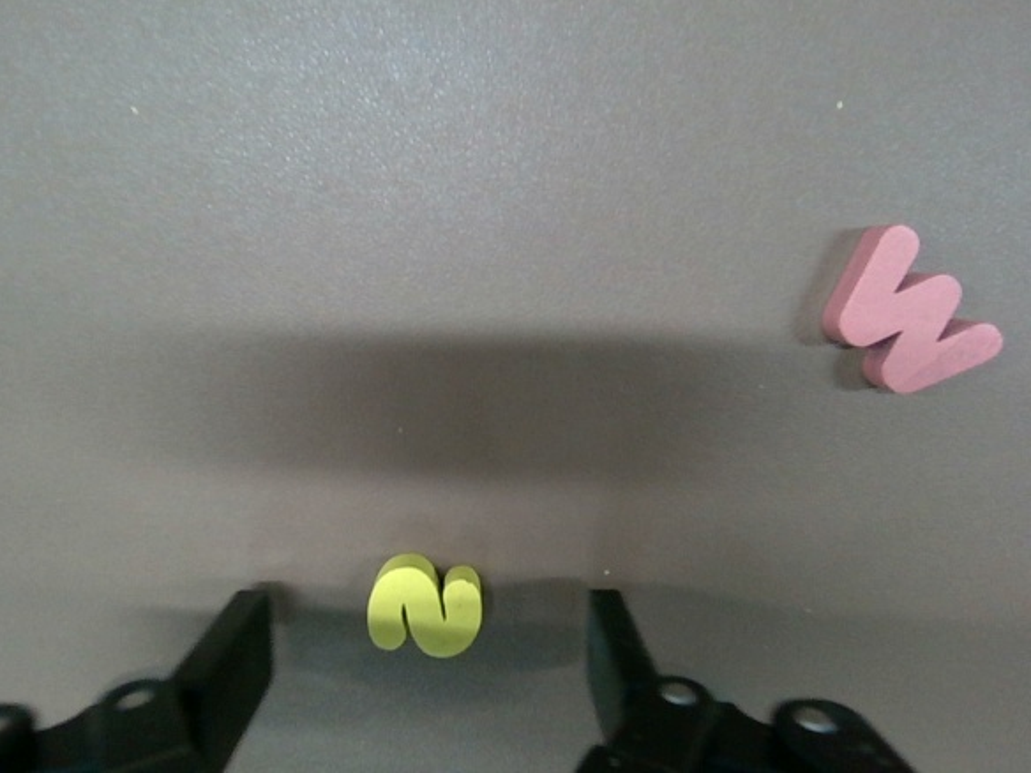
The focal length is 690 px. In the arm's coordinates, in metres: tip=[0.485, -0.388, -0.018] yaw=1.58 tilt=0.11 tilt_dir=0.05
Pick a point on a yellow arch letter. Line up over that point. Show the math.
Yellow arch letter: pixel (405, 604)
Spot straight below the gripper: (428, 615)
Offset right in the image ≈ -0.004 m
Offset up in the image ≈ 0.012 m
Image right, in the arm's axes = (cos(yaw), sin(yaw)) = (cos(1.58), sin(1.58)) = (-0.009, 1.000)
Image up, in the arm's axes = (-sin(yaw), cos(yaw)) = (-1.000, -0.009)
Move = offset right × image right + offset up × image up = -0.004 × (-0.009, 1.000) + 0.012 × (-1.000, -0.009) = (-0.012, -0.004) m
Goal = tip + move = (0.485, -0.388) + (-0.012, -0.004) = (0.473, -0.392) m
Distance to move = √((-0.012)² + (-0.004)²) = 0.013 m
Lined up before moving (within 0.02 m)? 0.013 < 0.02, so yes
